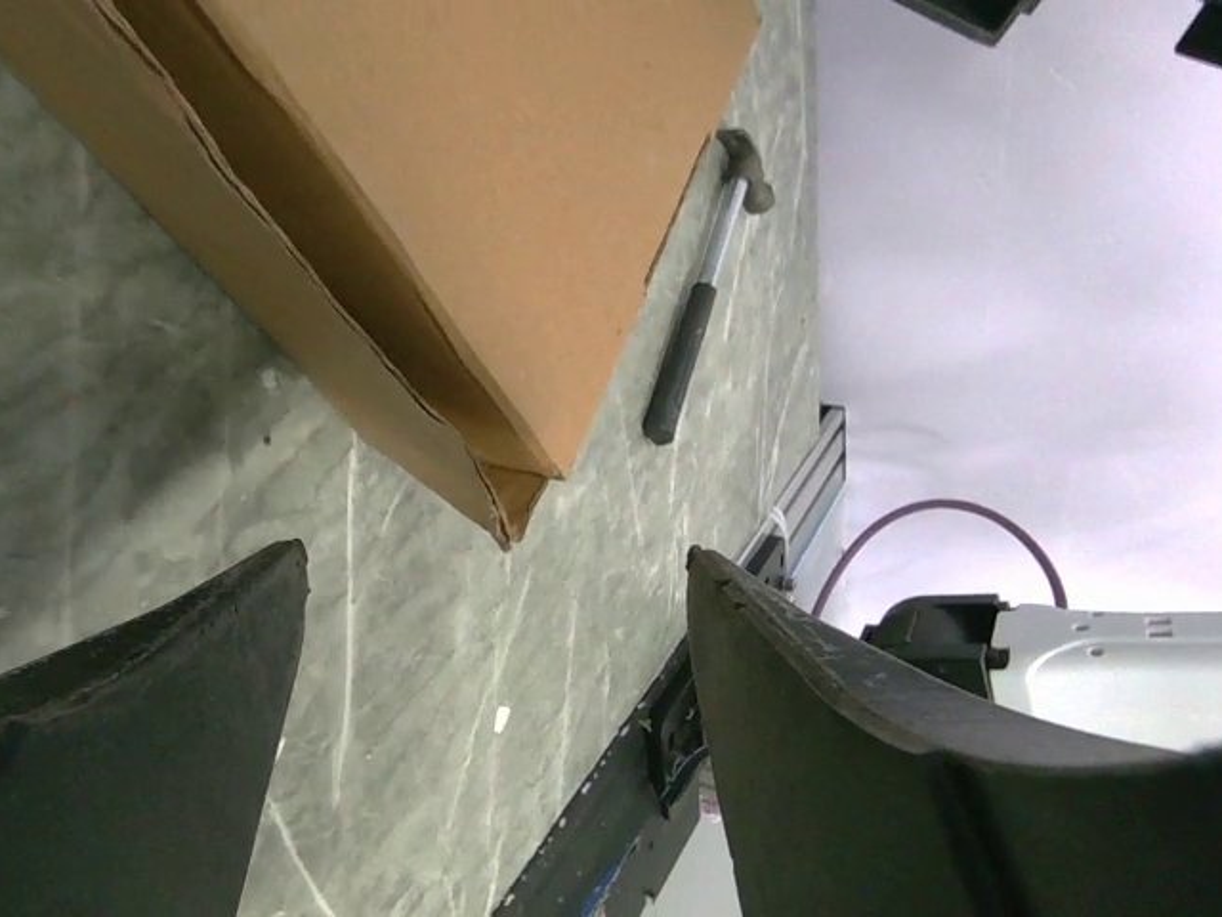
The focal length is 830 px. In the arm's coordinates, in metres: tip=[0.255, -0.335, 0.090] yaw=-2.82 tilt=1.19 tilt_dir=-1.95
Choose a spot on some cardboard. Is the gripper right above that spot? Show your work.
Cardboard: at (409, 161)
Where the gripper would land: (222, 519)
Offset right in the image ~ -0.009 m, ignoring height (the point only appears right of the landing spot because of the viewpoint)
Offset up in the image ~ 0.070 m
Image right, in the arm's axes = (cos(yaw), sin(yaw)) = (cos(-2.82), sin(-2.82)) = (-0.949, -0.316)
Image up, in the arm's axes = (-sin(yaw), cos(yaw)) = (0.316, -0.949)
Move = offset right * image right + offset up * image up = -0.009 * (-0.949, -0.316) + 0.070 * (0.316, -0.949) = (0.031, -0.064) m
New position = tip + move = (0.255, -0.335) + (0.031, -0.064) = (0.286, -0.399) m
Distance to move = sqrt(0.031**2 + (-0.064)**2) = 0.071 m
Lined up (within 0.02 m)? 0.071 >= 0.02, so no
